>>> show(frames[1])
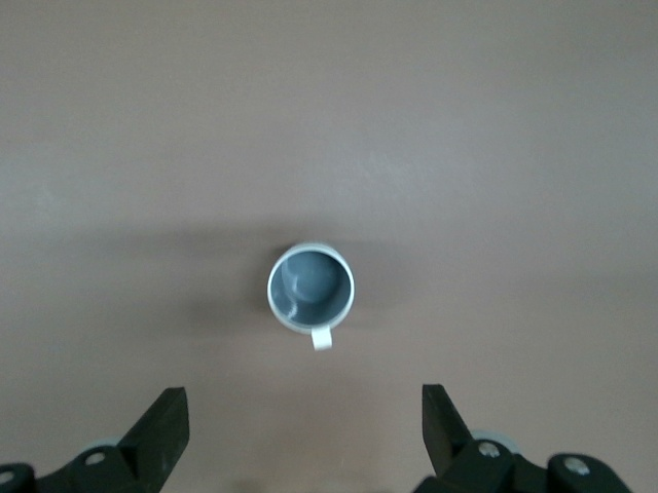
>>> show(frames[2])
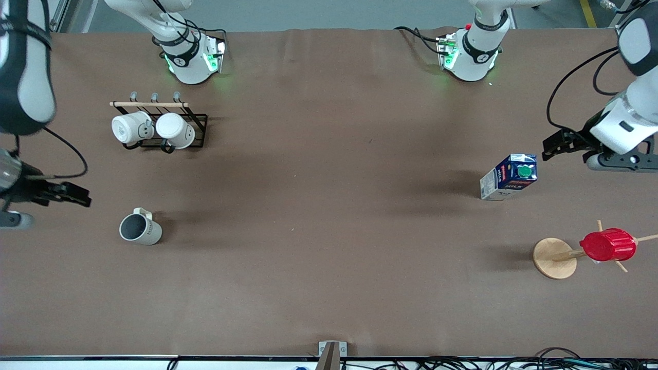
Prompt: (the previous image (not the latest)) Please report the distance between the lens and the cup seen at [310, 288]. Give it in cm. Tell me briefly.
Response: Roughly 46.7 centimetres.

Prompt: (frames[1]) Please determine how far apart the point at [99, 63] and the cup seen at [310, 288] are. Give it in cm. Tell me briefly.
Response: Close to 34.3 centimetres.

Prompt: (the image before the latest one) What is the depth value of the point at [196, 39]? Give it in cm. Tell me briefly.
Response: About 43.6 centimetres from the camera.

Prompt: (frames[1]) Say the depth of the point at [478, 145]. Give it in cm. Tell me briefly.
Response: The depth is 45.8 centimetres.

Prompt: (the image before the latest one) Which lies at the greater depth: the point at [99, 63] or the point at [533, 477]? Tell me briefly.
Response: That's the point at [99, 63].

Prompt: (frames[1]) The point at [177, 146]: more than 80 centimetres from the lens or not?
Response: Nope

